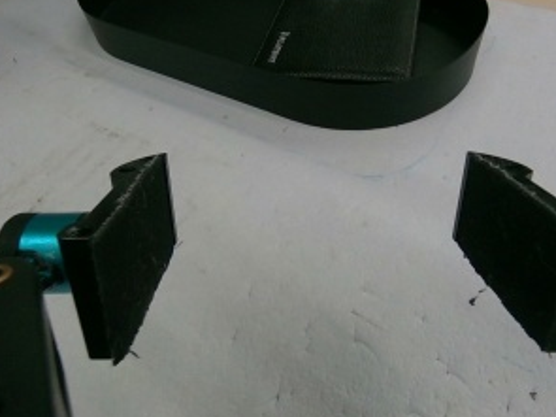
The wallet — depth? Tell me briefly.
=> Around 254 mm.
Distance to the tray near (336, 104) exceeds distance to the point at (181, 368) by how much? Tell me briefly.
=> Something like 58 mm.
